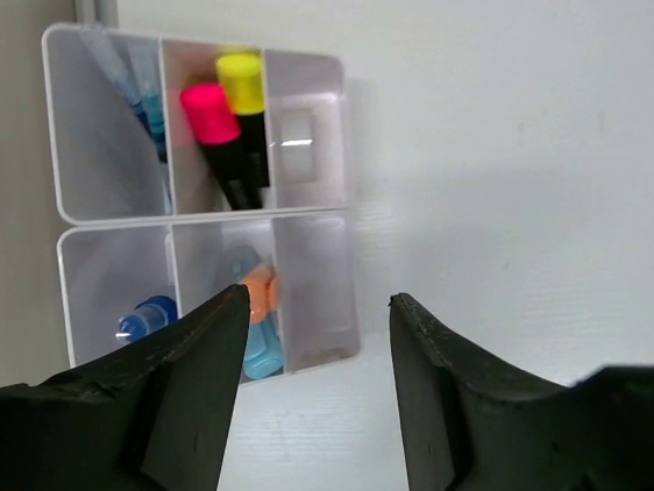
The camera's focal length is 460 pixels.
Can you tell how far point column 274, row 65 is from the camera?
Approx. 27.4 cm.
Calculate the distance from point column 61, row 99 to point column 274, row 65.
Approx. 11.6 cm.
What is the depth value of point column 235, row 462?
Approx. 36.4 cm.
